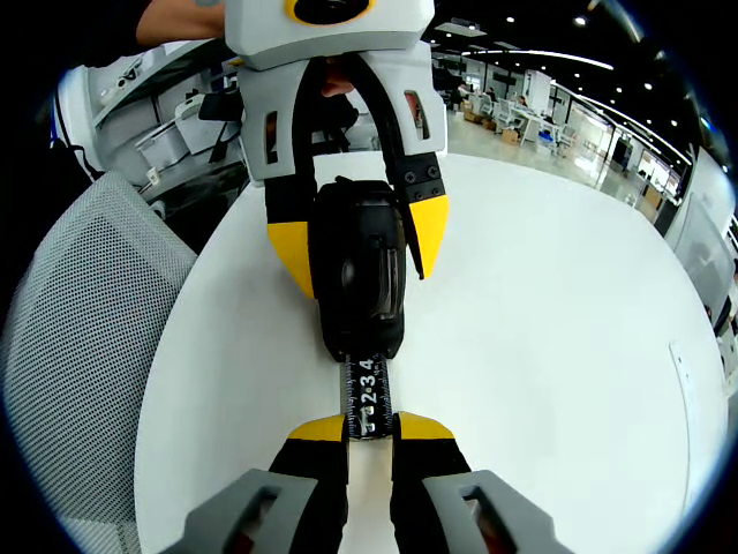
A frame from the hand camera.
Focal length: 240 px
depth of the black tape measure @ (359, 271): 10.2 centimeters
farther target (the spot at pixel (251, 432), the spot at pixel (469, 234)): the spot at pixel (469, 234)
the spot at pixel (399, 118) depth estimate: 8.9 centimeters
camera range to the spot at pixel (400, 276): 10.8 centimeters
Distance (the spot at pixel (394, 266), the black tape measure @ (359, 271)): 1.6 centimeters
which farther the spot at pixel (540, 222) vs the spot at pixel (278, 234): the spot at pixel (540, 222)
